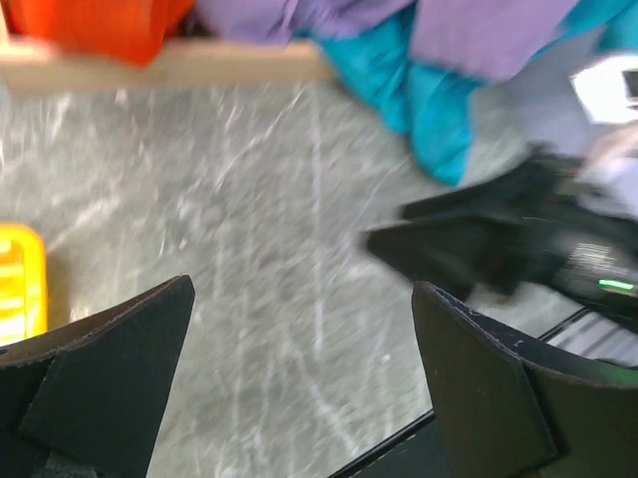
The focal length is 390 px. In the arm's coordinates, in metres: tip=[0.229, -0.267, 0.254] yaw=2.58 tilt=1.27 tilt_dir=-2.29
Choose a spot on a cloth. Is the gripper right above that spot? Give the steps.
Cloth: at (257, 22)
Spot straight below the gripper: (193, 341)
Gap right in the image ≈ 0.012 m
Gap up in the image ≈ 0.309 m
Image right, in the arm's axes = (cos(yaw), sin(yaw)) = (cos(2.58), sin(2.58)) = (-0.846, 0.533)
Image up, in the arm's axes = (-sin(yaw), cos(yaw)) = (-0.533, -0.846)
Move = gap right · image right + gap up · image up = 0.012 · (-0.846, 0.533) + 0.309 · (-0.533, -0.846) = (-0.175, -0.255) m
Goal = tip + move = (0.229, -0.267) + (-0.175, -0.255) = (0.054, -0.522) m
Distance to move = √((-0.175)² + (-0.255)²) = 0.309 m
Lined up (within 0.02 m)? 0.309 ≥ 0.02, so no
